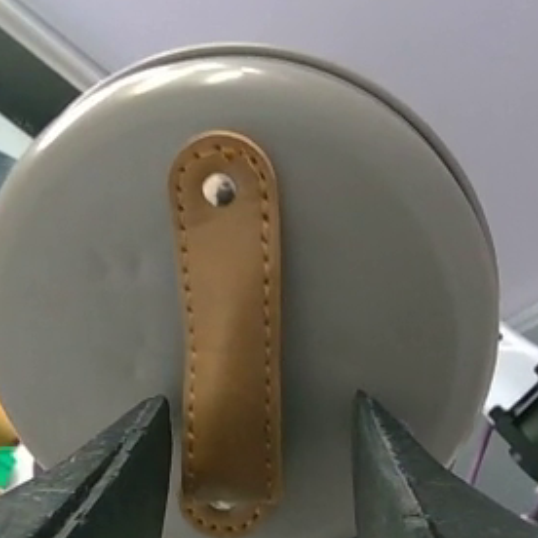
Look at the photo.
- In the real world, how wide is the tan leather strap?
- roughly 0.7 inches
